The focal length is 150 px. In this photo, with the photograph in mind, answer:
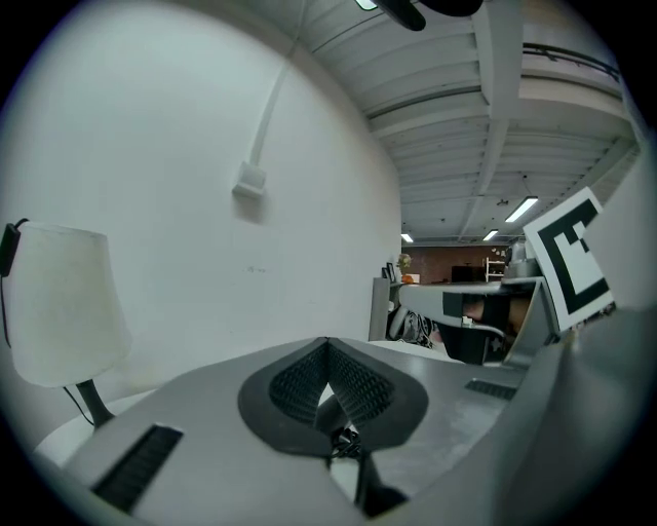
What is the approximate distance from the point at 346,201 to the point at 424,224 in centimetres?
400.8

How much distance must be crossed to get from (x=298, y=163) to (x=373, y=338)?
1.277 metres

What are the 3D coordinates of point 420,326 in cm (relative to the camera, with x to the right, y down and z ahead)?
(83.5, 56.5, 123.2)

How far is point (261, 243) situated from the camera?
0.467m

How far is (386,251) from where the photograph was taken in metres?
1.447

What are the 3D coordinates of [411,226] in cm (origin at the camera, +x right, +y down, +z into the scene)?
(240.9, -108.4, 413.5)

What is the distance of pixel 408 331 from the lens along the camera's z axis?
126.1 cm

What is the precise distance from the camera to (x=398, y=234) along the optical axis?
6.052ft

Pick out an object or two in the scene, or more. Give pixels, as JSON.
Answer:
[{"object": "lamp shade", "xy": [62, 304]}]

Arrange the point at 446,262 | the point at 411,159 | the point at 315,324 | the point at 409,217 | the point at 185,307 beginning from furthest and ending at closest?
1. the point at 446,262
2. the point at 409,217
3. the point at 411,159
4. the point at 315,324
5. the point at 185,307

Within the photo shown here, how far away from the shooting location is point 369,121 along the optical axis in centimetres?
117.7

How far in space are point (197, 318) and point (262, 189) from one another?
1.313ft

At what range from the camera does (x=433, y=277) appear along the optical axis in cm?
481.8

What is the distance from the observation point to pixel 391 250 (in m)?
1.594

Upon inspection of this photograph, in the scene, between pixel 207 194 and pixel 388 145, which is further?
pixel 388 145

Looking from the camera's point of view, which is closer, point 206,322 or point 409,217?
point 206,322

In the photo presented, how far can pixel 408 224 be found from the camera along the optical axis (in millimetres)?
4022

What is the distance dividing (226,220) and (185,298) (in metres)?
0.231
